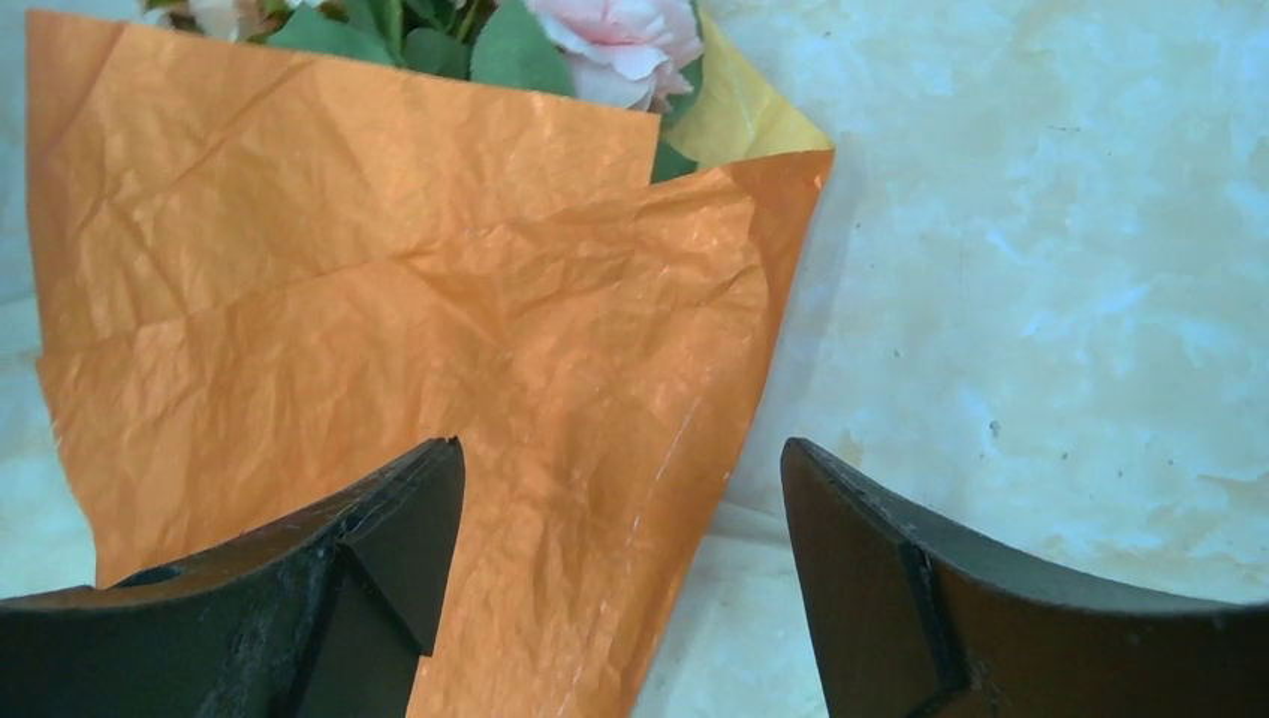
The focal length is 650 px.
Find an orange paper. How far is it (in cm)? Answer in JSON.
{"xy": [292, 328], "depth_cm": 23.2}
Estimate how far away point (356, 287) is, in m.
0.229
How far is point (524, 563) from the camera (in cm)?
21.8
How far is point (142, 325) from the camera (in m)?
0.235
